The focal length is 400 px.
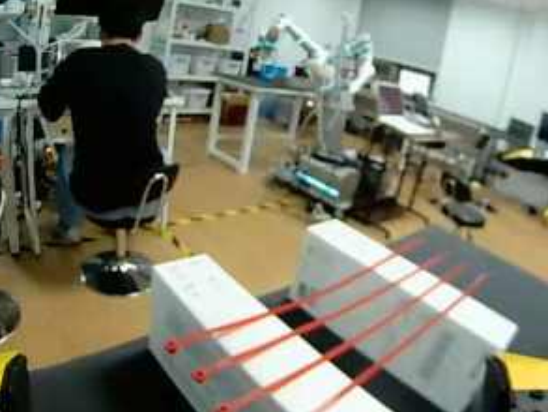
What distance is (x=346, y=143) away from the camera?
516.0 cm

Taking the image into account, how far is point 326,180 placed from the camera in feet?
9.346

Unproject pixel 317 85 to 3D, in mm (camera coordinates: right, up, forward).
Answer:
(342, 942, 2995)

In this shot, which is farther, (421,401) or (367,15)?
(367,15)

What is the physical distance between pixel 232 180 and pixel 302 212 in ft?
2.196

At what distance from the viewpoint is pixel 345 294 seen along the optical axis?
465mm

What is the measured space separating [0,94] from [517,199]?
202.52 inches

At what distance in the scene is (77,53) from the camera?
124.9 cm

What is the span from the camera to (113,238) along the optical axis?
2023 mm

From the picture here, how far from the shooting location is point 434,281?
43.0 cm

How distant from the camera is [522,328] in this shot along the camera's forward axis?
0.548m

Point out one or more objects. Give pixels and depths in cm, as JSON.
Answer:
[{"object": "boxes", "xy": [298, 411], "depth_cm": 23.5}]

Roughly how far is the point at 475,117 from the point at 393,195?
2.664 m

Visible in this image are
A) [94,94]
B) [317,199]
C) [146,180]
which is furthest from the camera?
[317,199]

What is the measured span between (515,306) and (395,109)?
7.392ft

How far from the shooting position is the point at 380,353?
1.433 feet

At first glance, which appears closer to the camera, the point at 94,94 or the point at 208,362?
the point at 208,362

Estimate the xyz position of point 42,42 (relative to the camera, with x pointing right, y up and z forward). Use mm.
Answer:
(-1635, 1147, 2280)
